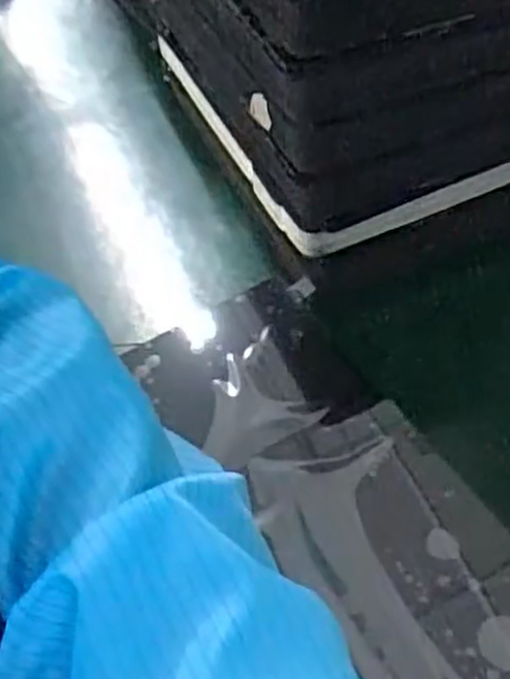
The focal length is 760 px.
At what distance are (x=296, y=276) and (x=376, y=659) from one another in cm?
20.6

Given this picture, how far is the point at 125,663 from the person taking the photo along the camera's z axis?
209mm

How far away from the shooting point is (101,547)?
22.8 centimetres

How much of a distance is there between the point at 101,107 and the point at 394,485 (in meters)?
0.45

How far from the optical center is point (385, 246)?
41.8 centimetres

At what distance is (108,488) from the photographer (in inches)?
10.09

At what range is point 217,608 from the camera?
220 millimetres

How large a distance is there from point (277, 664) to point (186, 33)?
40.6 centimetres

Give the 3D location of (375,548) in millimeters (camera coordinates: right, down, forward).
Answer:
(49, 85, 302)

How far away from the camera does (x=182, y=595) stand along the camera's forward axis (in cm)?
22.2

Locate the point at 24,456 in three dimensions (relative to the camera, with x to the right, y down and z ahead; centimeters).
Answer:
(-7.4, 3.9, 25.6)

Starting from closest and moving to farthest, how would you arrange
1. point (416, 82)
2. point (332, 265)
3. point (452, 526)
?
point (452, 526) < point (416, 82) < point (332, 265)

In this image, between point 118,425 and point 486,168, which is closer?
point 118,425

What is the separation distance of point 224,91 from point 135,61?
0.19 m

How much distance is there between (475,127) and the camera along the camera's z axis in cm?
39.1

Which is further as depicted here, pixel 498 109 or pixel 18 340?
pixel 498 109

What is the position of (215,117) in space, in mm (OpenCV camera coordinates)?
(-23, -137, 485)

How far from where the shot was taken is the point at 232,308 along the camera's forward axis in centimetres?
40.1

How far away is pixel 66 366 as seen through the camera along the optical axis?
27.5 cm

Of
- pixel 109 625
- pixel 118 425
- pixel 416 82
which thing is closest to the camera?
pixel 109 625

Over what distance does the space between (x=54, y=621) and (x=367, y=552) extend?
5.02 inches

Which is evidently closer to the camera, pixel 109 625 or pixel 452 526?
pixel 109 625
